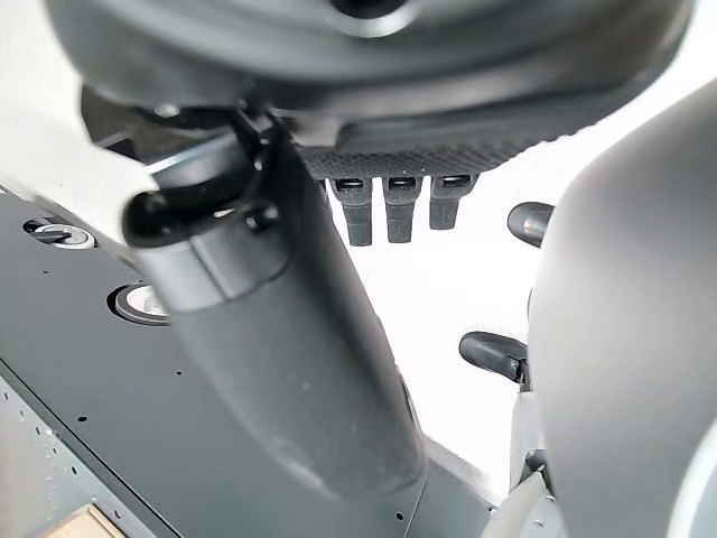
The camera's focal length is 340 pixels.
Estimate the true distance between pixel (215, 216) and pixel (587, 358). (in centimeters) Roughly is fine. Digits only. 13
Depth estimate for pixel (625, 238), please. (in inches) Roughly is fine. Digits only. 4
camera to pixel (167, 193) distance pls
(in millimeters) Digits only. 56
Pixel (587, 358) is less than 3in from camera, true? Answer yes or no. no
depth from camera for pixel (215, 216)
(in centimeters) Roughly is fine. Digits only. 5
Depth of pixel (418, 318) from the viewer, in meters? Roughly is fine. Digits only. 0.63
